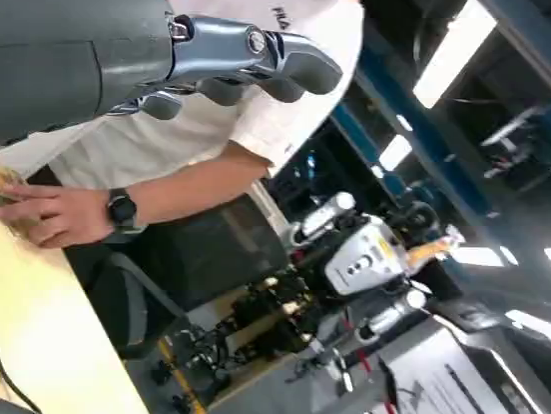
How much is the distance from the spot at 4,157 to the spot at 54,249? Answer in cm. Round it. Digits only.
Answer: 16
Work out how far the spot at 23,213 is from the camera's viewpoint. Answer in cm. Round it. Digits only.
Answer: 57
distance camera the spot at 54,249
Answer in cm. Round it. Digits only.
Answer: 66
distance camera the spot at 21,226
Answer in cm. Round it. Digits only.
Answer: 60
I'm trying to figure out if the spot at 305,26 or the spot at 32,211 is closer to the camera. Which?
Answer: spot at 32,211
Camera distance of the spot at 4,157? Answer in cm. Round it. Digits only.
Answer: 61
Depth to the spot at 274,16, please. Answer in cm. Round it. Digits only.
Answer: 74
